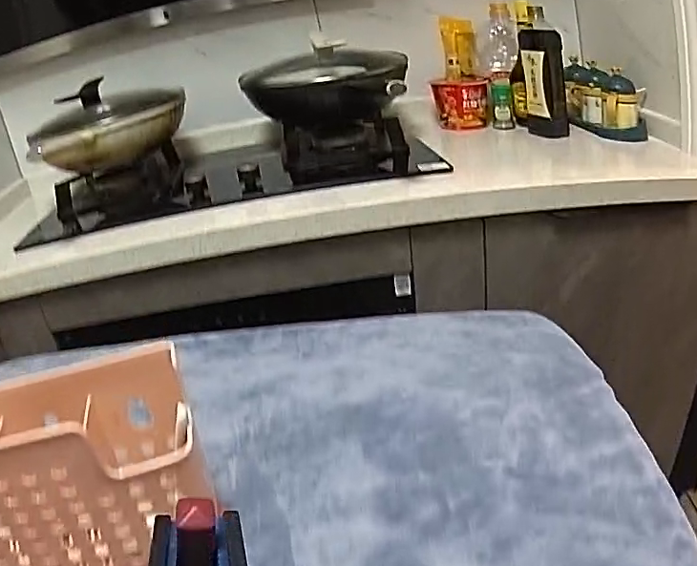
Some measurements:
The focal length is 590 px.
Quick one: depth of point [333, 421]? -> Close to 47.7 cm.
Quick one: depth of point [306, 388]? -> Close to 52.7 cm.
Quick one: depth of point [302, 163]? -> Close to 106.9 cm.
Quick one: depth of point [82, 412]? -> Close to 33.8 cm.
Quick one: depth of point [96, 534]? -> Close to 31.1 cm.
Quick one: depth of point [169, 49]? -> Close to 126.0 cm.
